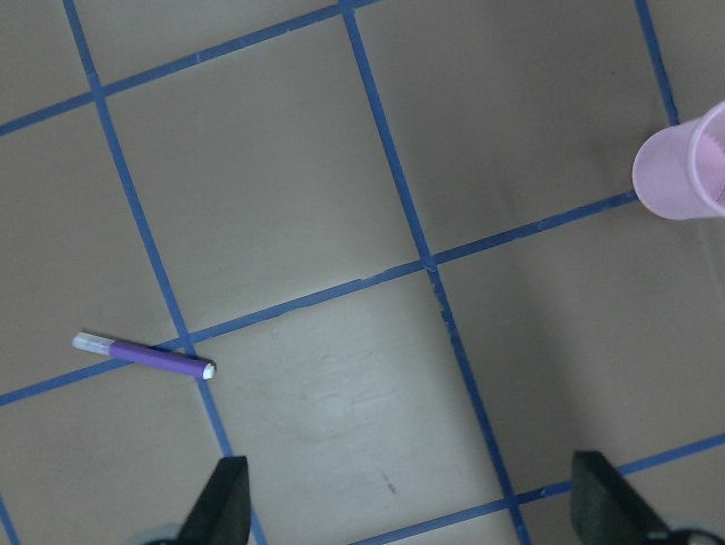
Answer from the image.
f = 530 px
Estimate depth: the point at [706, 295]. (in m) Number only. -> 0.459
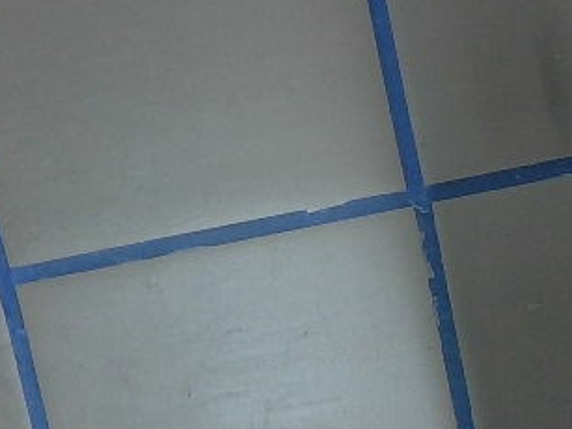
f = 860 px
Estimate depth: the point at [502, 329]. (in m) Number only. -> 0.480
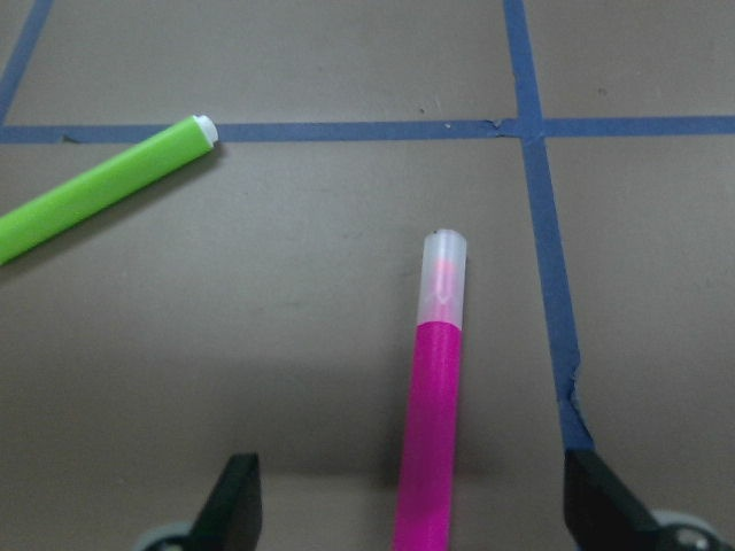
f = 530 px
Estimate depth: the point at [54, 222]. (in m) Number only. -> 0.206
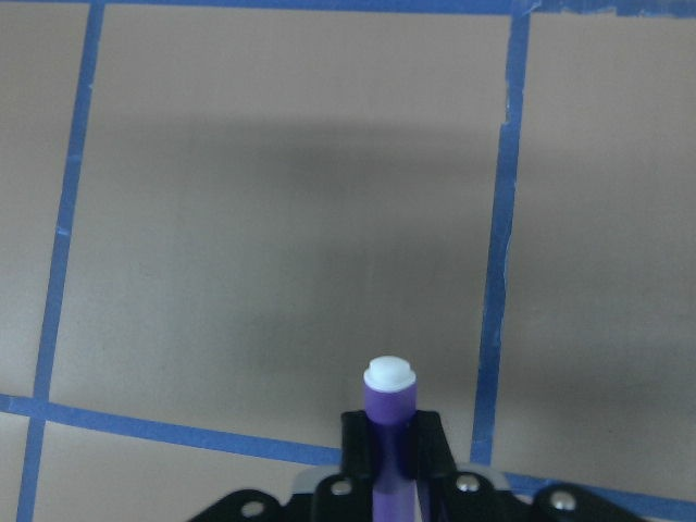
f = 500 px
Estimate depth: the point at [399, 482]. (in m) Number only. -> 0.148
